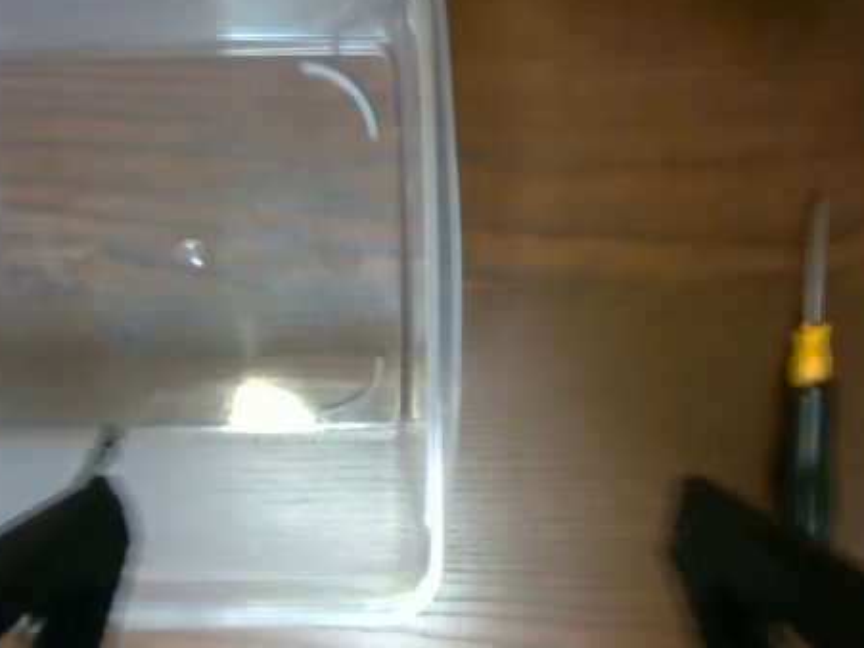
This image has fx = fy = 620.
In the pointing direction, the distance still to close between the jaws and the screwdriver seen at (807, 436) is 0.136 m.
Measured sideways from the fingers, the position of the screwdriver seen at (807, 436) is 0.168 m to the right.
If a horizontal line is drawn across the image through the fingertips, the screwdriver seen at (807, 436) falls above it.
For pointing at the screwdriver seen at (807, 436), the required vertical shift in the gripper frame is down.
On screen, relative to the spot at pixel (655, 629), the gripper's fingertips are higher.
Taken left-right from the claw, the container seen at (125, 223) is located 0.112 m to the left.
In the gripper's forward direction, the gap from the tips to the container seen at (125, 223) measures 0.172 m.
